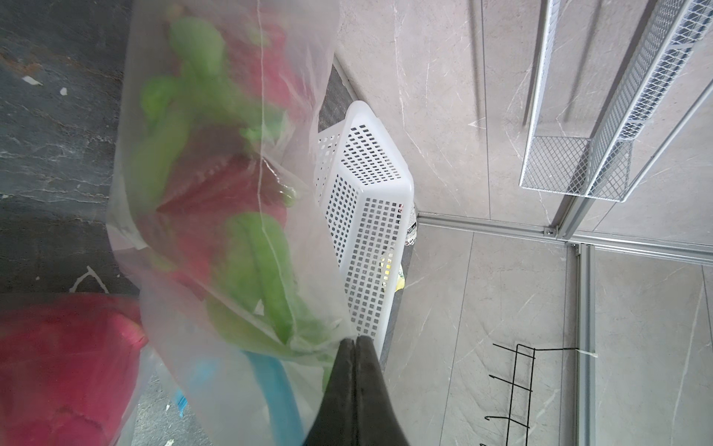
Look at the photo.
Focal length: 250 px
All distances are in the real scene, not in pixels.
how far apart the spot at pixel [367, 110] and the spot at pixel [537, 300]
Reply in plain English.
I get 0.750 m.
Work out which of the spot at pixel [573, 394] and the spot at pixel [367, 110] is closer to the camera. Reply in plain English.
The spot at pixel [367, 110] is closest.
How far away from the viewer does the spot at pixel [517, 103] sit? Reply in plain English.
Depth: 0.427 m.
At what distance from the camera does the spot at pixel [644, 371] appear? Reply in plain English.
Approximately 0.578 m.
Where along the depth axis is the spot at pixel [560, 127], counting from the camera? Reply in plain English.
Close to 0.439 m.
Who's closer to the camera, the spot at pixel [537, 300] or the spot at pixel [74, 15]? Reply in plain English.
The spot at pixel [74, 15] is closest.
